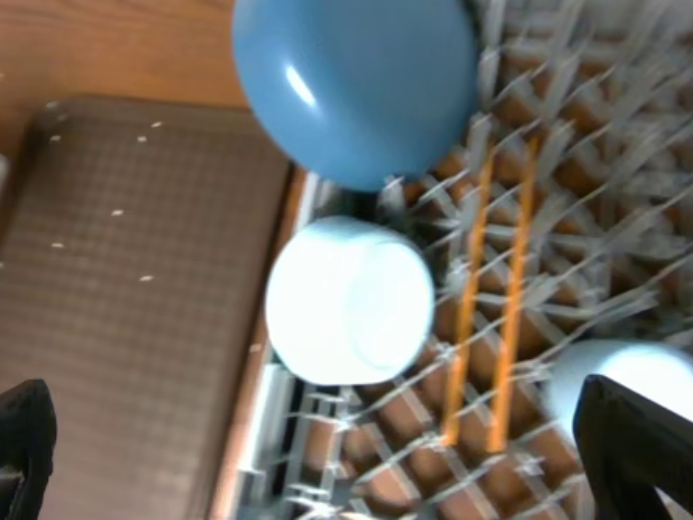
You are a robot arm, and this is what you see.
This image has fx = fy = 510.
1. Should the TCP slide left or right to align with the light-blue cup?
Right
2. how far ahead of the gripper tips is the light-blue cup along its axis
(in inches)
10.9 inches
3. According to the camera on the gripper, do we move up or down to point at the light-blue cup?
Up
